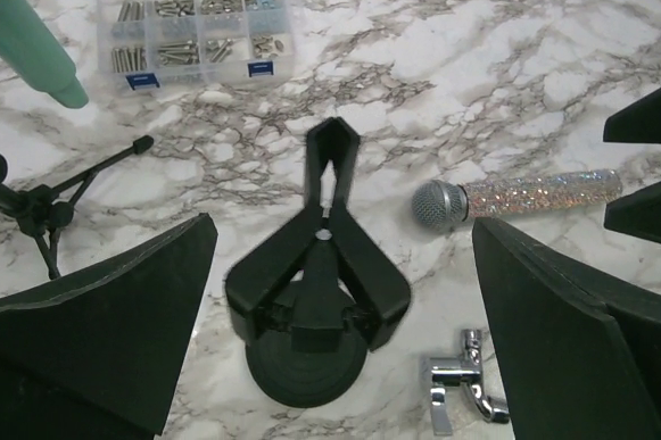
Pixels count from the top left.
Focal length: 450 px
<question>Is the pixel column number of the microphone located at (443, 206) higher than that of the image's centre column?</question>
<answer>yes</answer>
<question>Would the NumPy slice img[:, img.shape[1] // 2:] include the microphone?</question>
<answer>yes</answer>
